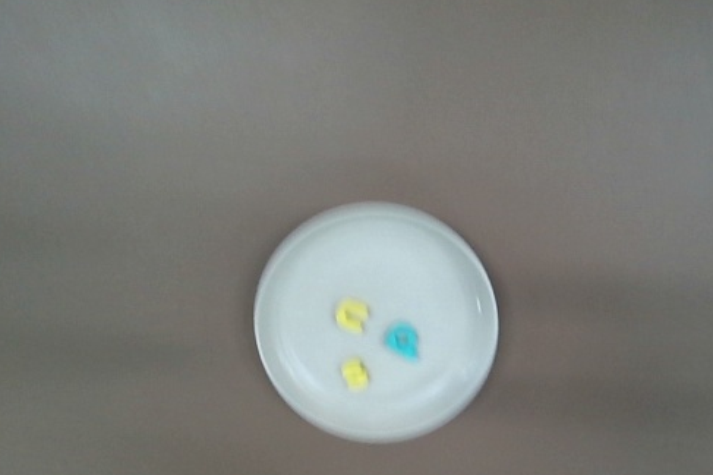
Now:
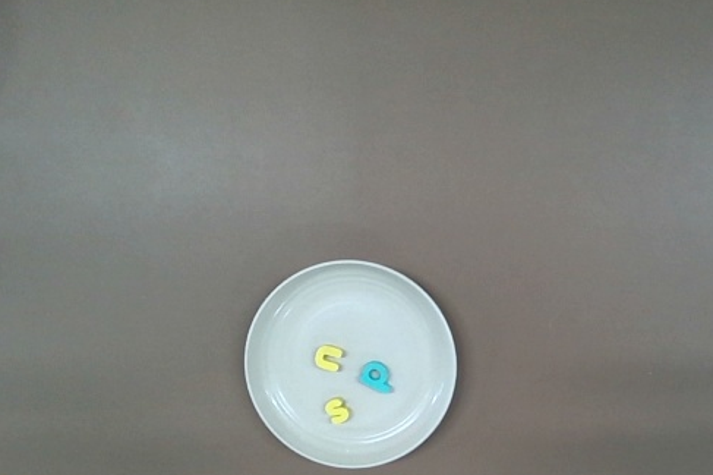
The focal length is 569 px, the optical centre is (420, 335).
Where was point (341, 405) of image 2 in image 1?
[361, 369]
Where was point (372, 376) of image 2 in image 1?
[398, 338]
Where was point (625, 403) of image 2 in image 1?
[669, 388]
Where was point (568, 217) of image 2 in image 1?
[642, 179]
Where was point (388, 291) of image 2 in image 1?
[428, 245]
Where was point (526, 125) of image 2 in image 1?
[611, 62]
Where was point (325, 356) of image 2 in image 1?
[347, 313]
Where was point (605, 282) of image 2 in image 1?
[670, 256]
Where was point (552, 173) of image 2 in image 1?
[632, 125]
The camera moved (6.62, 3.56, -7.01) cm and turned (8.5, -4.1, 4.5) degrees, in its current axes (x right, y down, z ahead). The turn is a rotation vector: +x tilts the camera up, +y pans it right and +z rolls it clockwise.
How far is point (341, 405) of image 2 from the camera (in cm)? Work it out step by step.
Same point in image 1: (361, 369)
Lens distortion: small
Without the rotation = (361, 369) rotated by (-8.5, 4.1, -4.5) degrees = (407, 458)
Disparity in x = 407 - 341 = 66 px
Pixels from centre = 407 - 420 = -13 px
Depth = (focal length × move right - pixels from centre × move ahead) / disparity = (569 × 6.62 - (-13) × (-7.01)) / 66 = (3766.78 - 91.13) / 66 = 3675.65 / 66 = 55.7 cm
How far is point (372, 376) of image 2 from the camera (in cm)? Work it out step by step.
Same point in image 1: (398, 338)
Lens distortion: small
Without the rotation = (398, 338) rotated by (-8.5, 4.1, -4.5) degrees = (442, 423)
Disparity in x = 442 - 372 = 70 px
Pixels from centre = 442 - 420 = 22 px
Depth = (focal length × move right - pixels from centre × move ahead) / disparity = (569 × 6.62 - 22 × (-7.01)) / 70 = (3766.78 - (-154.22)) / 70 = 3921 / 70 = 56.0 cm
